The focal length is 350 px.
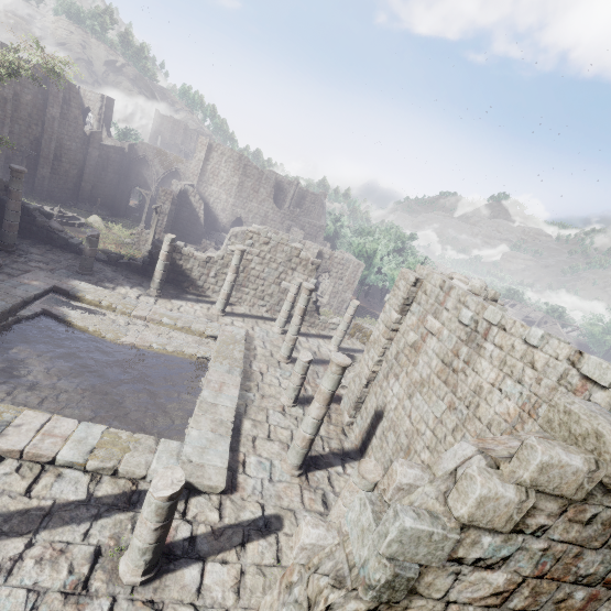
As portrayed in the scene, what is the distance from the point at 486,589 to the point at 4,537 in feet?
26.1

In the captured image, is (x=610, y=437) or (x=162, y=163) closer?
(x=610, y=437)

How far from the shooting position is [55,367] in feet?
37.3

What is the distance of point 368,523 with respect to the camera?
2914 mm

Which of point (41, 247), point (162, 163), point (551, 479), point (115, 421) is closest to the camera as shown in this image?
point (551, 479)

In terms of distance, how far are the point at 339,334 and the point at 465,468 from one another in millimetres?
18037

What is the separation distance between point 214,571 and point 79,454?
399cm

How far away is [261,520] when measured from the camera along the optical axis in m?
8.61

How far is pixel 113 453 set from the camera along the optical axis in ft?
27.8

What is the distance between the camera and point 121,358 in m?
13.1

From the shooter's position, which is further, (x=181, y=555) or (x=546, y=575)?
(x=181, y=555)

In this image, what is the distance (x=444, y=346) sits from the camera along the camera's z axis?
10.1 m

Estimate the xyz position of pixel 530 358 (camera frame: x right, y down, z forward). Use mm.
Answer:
(4793, 1136, 7343)

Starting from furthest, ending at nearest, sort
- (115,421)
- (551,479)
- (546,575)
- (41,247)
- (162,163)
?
(162,163) > (41,247) > (115,421) > (546,575) > (551,479)

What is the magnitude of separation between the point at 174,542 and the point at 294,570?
5.50m

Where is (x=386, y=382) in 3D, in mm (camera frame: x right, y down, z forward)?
(2923, 2767, 12412)

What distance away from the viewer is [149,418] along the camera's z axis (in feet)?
35.4

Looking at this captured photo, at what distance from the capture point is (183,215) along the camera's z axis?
40772 mm

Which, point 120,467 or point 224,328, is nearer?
point 120,467

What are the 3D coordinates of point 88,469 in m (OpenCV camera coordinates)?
(-4.93, 3.75, 8.06)

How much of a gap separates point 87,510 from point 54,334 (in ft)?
26.0

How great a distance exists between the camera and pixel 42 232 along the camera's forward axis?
1973 centimetres

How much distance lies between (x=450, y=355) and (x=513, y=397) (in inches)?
96.7
